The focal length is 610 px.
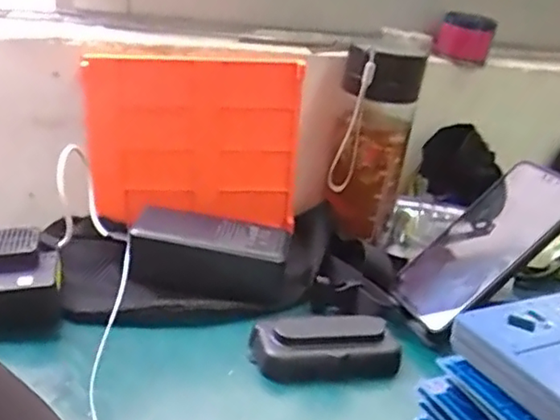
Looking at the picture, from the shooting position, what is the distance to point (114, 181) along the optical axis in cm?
57.3

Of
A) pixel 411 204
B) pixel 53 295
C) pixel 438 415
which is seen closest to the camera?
pixel 438 415

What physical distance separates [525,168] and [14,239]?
0.414 metres

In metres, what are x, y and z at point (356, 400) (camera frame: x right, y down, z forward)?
(0.053, 0.131, 0.424)

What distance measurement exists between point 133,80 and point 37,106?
0.301 ft

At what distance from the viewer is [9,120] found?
55.0 centimetres

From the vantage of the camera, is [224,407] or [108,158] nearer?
[224,407]

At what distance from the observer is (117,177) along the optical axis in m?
0.572

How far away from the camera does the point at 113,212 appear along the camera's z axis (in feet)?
1.933

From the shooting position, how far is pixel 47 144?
54.6 centimetres

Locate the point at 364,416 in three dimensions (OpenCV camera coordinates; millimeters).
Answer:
(57, 139, 415)

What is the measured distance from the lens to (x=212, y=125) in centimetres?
55.5

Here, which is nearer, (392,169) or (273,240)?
(273,240)

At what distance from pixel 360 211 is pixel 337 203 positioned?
24mm

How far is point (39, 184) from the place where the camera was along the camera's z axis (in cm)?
55.9

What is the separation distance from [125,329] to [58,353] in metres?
0.052

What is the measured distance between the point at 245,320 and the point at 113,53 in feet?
0.867

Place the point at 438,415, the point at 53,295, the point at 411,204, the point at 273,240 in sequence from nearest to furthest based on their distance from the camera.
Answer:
the point at 438,415 < the point at 53,295 < the point at 273,240 < the point at 411,204

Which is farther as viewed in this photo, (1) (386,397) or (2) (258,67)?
(2) (258,67)

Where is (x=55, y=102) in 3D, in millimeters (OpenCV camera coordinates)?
(-200, -95, 534)

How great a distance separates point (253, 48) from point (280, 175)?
12.4 centimetres

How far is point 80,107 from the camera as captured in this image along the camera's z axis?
53.4 centimetres

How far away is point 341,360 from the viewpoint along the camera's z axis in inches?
17.28
